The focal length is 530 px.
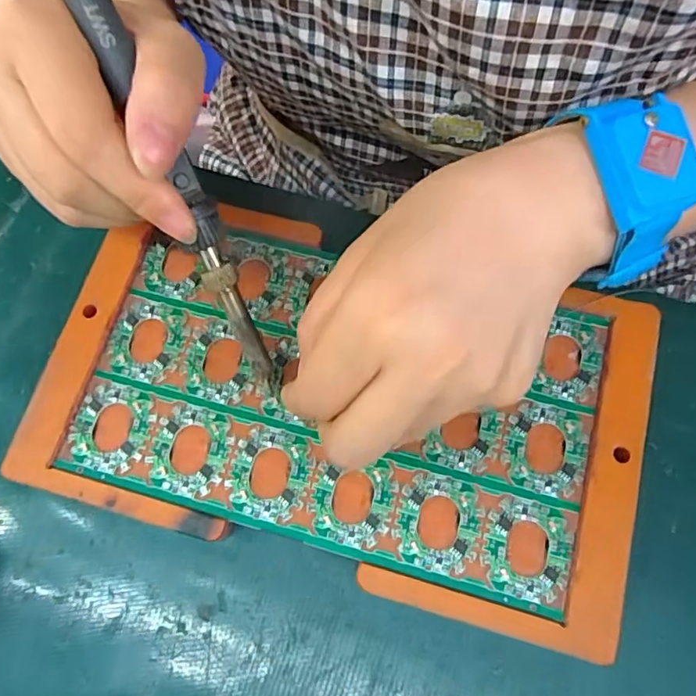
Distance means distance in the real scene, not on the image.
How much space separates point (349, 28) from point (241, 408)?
0.488ft

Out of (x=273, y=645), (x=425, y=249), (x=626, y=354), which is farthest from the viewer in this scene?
(x=626, y=354)

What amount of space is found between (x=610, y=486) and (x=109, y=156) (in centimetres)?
20.9

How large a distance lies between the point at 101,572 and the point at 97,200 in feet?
0.47

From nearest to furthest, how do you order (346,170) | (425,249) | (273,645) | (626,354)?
1. (425,249)
2. (273,645)
3. (626,354)
4. (346,170)

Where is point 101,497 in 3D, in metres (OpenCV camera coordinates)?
(-0.096, 0.058, 0.204)

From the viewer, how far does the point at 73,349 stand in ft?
0.73

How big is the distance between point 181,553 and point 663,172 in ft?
0.71

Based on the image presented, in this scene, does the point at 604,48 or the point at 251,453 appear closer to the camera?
the point at 604,48

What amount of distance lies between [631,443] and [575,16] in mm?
149

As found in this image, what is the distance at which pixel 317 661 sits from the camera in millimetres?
198

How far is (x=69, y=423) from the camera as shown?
21.6 centimetres

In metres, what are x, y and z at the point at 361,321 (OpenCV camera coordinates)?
(0.004, -0.008, 0.152)

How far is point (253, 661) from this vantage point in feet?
0.65

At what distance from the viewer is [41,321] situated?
245 mm

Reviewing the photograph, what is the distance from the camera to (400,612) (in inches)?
7.97

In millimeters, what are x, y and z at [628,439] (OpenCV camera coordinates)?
(110, 36, 210)

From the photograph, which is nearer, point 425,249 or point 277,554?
point 425,249

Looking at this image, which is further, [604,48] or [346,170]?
[346,170]

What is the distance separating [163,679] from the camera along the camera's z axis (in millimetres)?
196

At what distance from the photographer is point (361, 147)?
0.28m

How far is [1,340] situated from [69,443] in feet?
0.21

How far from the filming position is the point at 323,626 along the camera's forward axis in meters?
0.20
